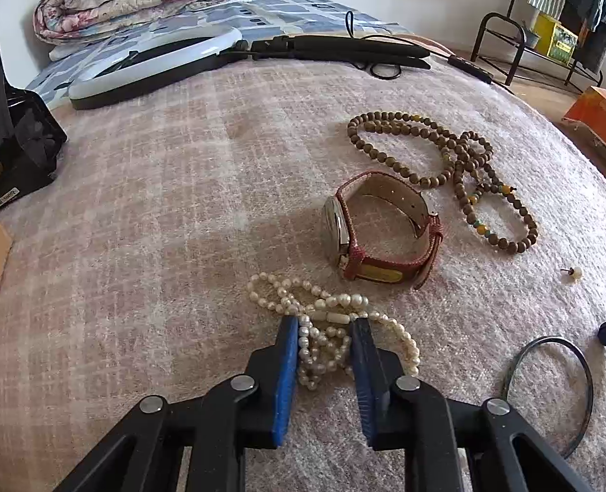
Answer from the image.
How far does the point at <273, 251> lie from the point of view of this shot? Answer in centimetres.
14.2 cm
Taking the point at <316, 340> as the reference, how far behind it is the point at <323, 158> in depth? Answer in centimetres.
6.9 cm
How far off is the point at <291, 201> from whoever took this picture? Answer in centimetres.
16.1 cm
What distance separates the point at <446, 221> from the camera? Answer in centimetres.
15.4 cm
